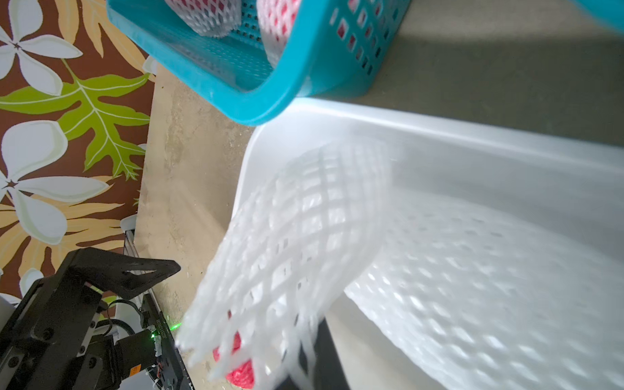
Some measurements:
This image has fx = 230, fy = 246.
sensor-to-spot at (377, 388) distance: 173 mm
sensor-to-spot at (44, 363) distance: 161 mm
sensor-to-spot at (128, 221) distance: 605 mm
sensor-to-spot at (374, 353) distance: 170 mm
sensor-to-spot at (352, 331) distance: 183 mm
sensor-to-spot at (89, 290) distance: 201 mm
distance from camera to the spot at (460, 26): 135 mm
